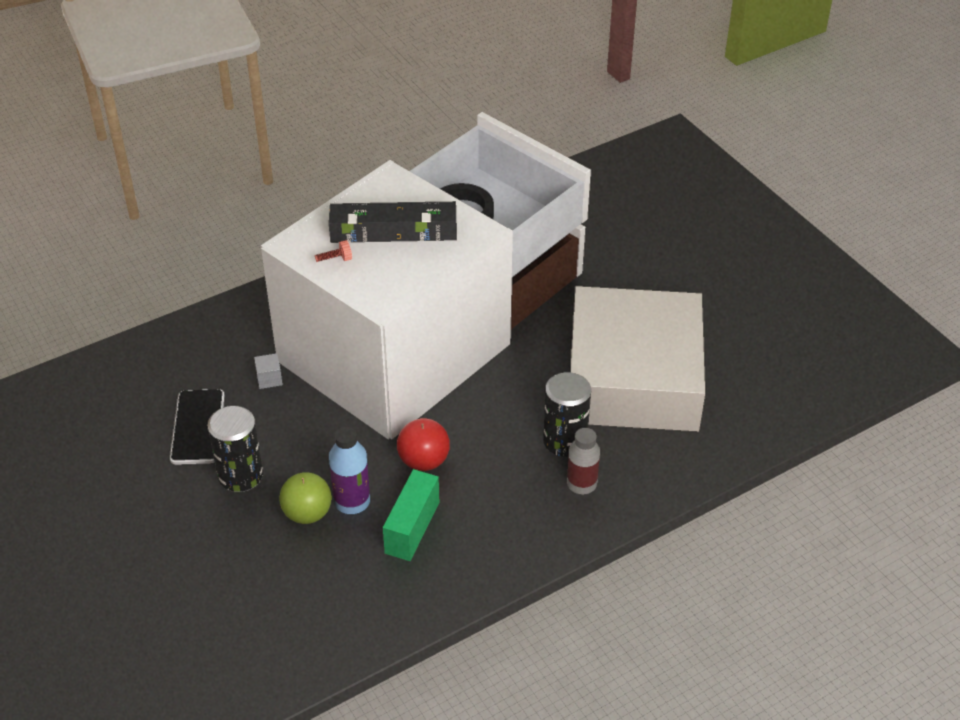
i need the depth for the bottle seen at [583, 462]
Answer in m. Use a full sentence.
Answer:
Relative to the camera, the bottle seen at [583, 462] sits at a depth of 2.07 m.
What's the distance from my viewpoint to the phone seen at [194, 426], in m? Use a full sentence.
Answer:
Along the camera's viewing axis, the phone seen at [194, 426] is 2.20 m out.
Distance of point [296, 349] relative to the can seen at [565, 411], in m? Use a full sentence.
Answer:
The segment joining the can seen at [565, 411] and point [296, 349] has a length of 0.44 m.
Camera distance of the block seen at [411, 515], in m? Use a full sentence.
Answer:
The block seen at [411, 515] appears at a camera distance of 2.02 m.
How far back from the lens is the can seen at [565, 411], in m? Use a full sentence.
Answer:
The camera is separated from the can seen at [565, 411] by 2.09 m.
So how far away from us is point [322, 487] in this picture, in m? Use a full sentence.
Answer:
Relative to the camera, point [322, 487] sits at a depth of 2.05 m.
Find the depth of point [296, 349]. Answer in m. Use a full sentence.
Answer:
In this image, the depth of point [296, 349] is roughly 2.24 m.
What's the depth of point [867, 346] in this frame, in m? Tell me briefly.
Answer:
The picture puts point [867, 346] at a depth of 2.33 m.
